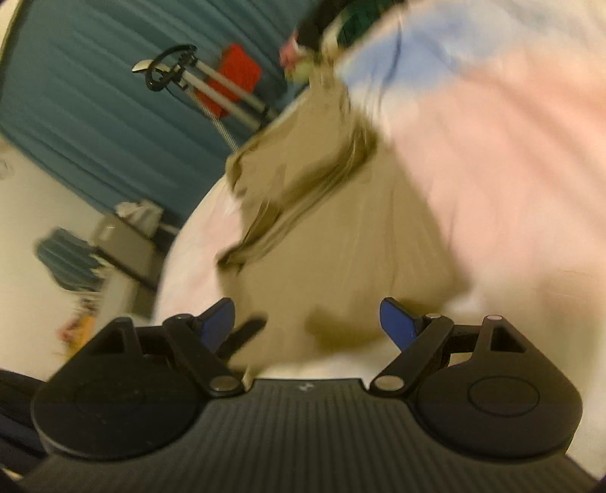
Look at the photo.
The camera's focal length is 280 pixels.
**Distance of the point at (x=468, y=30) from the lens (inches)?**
Estimated at 10.2 in.

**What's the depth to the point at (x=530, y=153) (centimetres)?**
About 16.1 cm from the camera.

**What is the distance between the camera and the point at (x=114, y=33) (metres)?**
0.949 m, roughly.

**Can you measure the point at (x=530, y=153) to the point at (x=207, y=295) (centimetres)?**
Just about 46.2 cm.

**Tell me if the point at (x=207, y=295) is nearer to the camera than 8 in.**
No

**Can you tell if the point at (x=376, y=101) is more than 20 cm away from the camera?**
Yes

